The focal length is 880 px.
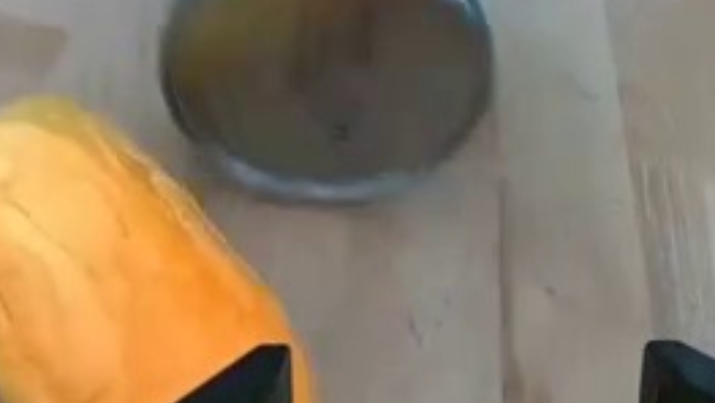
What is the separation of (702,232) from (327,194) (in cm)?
12.5

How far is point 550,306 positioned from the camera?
0.811 ft

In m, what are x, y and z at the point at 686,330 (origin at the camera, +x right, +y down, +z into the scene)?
(0.096, 0.038, 0.253)

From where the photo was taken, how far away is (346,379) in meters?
0.218

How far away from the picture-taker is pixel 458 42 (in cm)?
21.3

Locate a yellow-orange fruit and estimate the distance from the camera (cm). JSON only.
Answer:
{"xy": [96, 309], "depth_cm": 16.3}

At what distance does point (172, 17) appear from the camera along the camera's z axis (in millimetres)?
214

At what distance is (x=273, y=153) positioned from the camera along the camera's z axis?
9.27 inches

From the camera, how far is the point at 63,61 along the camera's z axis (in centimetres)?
26.5

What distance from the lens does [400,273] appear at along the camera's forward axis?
243 millimetres

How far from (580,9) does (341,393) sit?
0.659 ft

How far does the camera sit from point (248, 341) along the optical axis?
0.164 metres

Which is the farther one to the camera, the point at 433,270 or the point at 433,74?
the point at 433,270

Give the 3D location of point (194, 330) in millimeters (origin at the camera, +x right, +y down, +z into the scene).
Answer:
(-30, 24, 161)

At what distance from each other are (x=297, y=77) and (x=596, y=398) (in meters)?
0.114

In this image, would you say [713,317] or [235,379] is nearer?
[235,379]

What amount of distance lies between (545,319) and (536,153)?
65 mm

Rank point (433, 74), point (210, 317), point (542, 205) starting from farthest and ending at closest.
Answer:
1. point (542, 205)
2. point (433, 74)
3. point (210, 317)
